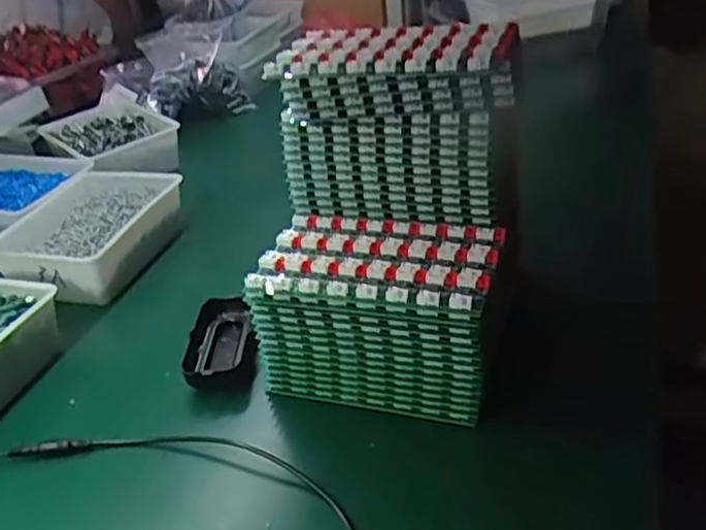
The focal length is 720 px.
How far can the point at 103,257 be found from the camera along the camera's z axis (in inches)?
27.69

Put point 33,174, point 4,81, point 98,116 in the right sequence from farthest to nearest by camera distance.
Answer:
point 4,81 > point 98,116 > point 33,174

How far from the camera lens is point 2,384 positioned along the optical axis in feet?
2.021

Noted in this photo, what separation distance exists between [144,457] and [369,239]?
0.793ft

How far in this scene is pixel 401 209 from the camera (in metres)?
0.587

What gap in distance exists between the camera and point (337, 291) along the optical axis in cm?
50.8

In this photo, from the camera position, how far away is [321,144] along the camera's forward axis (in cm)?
58.2

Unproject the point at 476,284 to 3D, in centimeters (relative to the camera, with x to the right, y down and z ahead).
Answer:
(8.4, 1.3, 49.8)

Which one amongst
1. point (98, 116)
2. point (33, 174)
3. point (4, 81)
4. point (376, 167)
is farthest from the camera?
point (4, 81)

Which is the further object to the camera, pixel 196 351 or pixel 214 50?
pixel 214 50

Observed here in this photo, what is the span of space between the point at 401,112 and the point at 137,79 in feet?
2.532

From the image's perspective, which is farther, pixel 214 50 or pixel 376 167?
pixel 214 50

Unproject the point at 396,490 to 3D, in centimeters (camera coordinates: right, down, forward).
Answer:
(7.2, 37.4, 121.0)

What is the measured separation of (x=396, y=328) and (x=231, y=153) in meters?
0.799

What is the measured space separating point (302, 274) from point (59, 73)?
2.939 ft

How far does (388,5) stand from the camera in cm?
130.6

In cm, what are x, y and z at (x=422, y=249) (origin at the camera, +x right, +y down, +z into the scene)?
(5.1, -1.2, 53.8)

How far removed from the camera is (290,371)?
57.4 centimetres

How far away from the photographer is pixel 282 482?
1.716 ft

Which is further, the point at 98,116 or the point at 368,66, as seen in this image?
the point at 98,116

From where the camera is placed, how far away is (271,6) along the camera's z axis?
52.22 inches

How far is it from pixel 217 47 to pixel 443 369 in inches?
31.35

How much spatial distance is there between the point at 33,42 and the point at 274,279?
3.068ft
